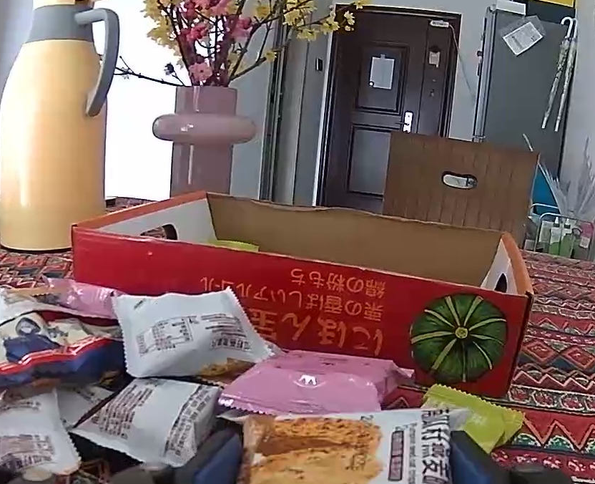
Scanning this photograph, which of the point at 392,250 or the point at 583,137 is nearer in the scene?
the point at 392,250

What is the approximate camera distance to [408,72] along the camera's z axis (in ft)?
15.528

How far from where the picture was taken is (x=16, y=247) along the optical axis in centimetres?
56.7

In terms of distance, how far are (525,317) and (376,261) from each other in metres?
0.254

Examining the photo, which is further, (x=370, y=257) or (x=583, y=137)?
(x=583, y=137)

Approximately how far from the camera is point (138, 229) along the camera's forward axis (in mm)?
457

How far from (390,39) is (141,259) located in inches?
189.67

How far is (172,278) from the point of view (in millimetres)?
353

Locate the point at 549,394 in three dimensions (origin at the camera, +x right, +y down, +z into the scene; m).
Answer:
(0.164, 0.097, 0.310)

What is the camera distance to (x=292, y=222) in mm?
558

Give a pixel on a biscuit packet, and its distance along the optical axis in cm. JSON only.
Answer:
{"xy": [335, 475], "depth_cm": 11.9}

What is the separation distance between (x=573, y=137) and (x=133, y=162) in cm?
257.5

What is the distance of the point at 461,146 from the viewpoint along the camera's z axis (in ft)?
4.390

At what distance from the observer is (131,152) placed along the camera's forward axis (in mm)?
3154

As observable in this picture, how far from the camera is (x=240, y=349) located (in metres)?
0.267

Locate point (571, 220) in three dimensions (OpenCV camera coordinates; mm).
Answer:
(1097, -116, 1957)

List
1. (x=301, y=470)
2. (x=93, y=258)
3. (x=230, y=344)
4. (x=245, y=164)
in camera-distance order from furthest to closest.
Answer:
1. (x=245, y=164)
2. (x=93, y=258)
3. (x=230, y=344)
4. (x=301, y=470)

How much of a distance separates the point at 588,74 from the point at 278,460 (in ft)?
9.379
